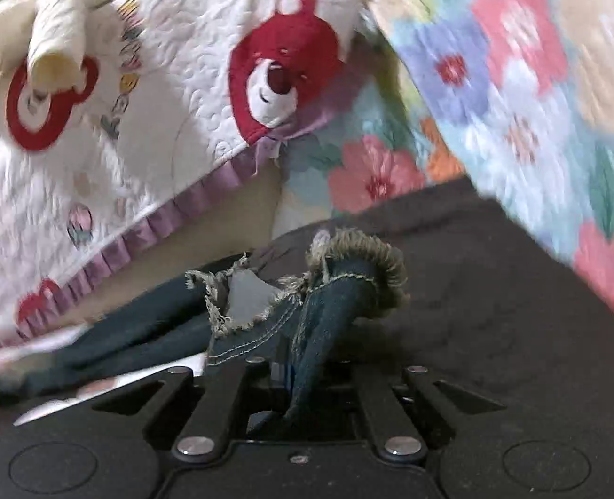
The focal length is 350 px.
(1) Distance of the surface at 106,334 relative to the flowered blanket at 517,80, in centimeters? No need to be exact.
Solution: Estimated: 64 cm.
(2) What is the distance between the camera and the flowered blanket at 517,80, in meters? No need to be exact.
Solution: 0.27 m or so.
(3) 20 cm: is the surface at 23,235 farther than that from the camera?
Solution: yep
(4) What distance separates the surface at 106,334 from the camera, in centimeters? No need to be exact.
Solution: I'd say 48 cm.
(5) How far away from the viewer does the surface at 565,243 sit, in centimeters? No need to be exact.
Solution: Roughly 25 cm.
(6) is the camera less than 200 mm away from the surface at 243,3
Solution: nope
